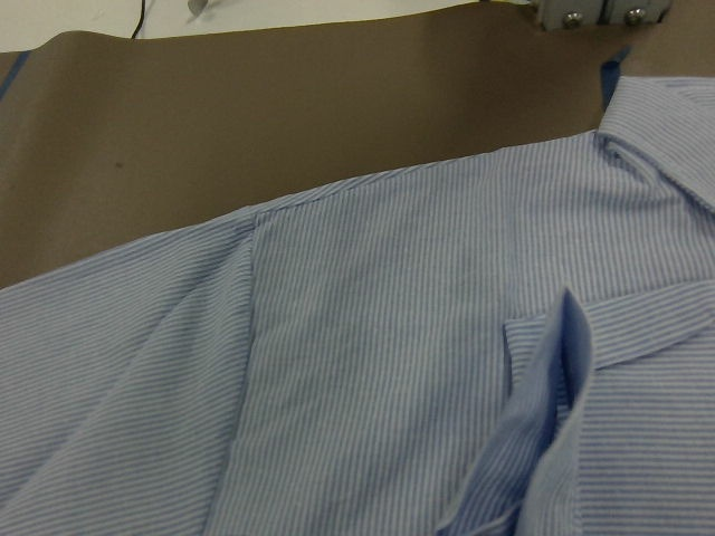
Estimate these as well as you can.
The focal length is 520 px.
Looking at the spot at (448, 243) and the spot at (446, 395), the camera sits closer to the spot at (446, 395).
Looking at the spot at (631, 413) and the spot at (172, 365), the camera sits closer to the spot at (631, 413).
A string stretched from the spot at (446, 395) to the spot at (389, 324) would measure 4 cm.
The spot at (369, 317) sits 23 cm from the camera.
